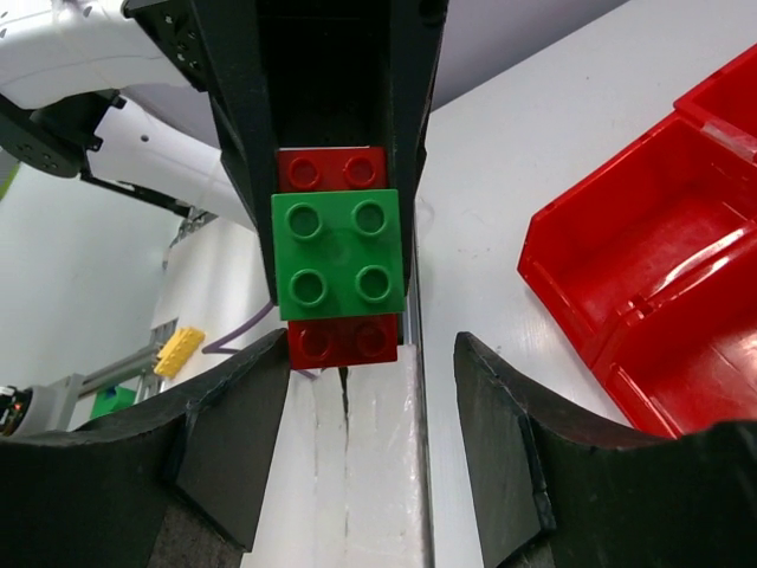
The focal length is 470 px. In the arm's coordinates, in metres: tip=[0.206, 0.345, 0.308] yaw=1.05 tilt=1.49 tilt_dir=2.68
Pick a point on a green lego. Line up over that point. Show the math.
Green lego: pixel (337, 241)
Where the gripper would land: (600, 486)
Gap right in the picture ≈ 0.019 m (measured in the arm's xy plane; from this camera angle, the point appears left of the landing spot)
Gap up in the picture ≈ 0.004 m
Picture right, in the arm's axes = (cos(yaw), sin(yaw)) = (cos(1.05), sin(1.05)) = (0.498, 0.867)
Picture up, in the arm's axes = (-sin(yaw), cos(yaw)) = (-0.867, 0.498)
Move = gap right × picture right + gap up × picture up = 0.019 × (0.498, 0.867) + 0.004 × (-0.867, 0.498) = (0.006, 0.018) m
Target = tip + move = (0.206, 0.345) + (0.006, 0.018) = (0.212, 0.363) m
Length of the move = √(0.006² + 0.018²) = 0.019 m
Lined up before moving (within 0.02 m)? 0.019 < 0.02, so yes
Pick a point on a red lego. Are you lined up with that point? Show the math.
Red lego: pixel (340, 342)
Where the gripper would land: (600, 486)
Gap right in the picture ≈ 0.004 m
Gap up in the picture ≈ -0.011 m (measured in the arm's xy plane; from this camera angle, the point appears above the landing spot)
Picture right, in the arm's axes = (cos(yaw), sin(yaw)) = (cos(1.05), sin(1.05)) = (0.498, 0.867)
Picture up, in the arm's axes = (-sin(yaw), cos(yaw)) = (-0.867, 0.498)
Move = gap right × picture right + gap up × picture up = 0.004 × (0.498, 0.867) + (-0.011) × (-0.867, 0.498) = (0.012, -0.002) m
Target = tip + move = (0.206, 0.345) + (0.012, -0.002) = (0.218, 0.343) m
Length of the move = √(0.012² + (-0.002)²) = 0.012 m
Lined up (within 0.02 m)? 0.012 < 0.02, so yes
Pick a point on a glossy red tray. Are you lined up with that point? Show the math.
Glossy red tray: pixel (640, 259)
Where the gripper would land: (600, 486)
Gap right in the picture ≈ 0.077 m
Gap up in the picture ≈ 0.176 m
Picture right, in the arm's axes = (cos(yaw), sin(yaw)) = (cos(1.05), sin(1.05)) = (0.498, 0.867)
Picture up, in the arm's axes = (-sin(yaw), cos(yaw)) = (-0.867, 0.498)
Move = gap right × picture right + gap up × picture up = 0.077 × (0.498, 0.867) + 0.176 × (-0.867, 0.498) = (-0.114, 0.154) m
Target = tip + move = (0.206, 0.345) + (-0.114, 0.154) = (0.092, 0.499) m
Length of the move = √((-0.114)² + 0.154²) = 0.192 m
Lined up (within 0.02 m)? 0.192 ≥ 0.02, so no
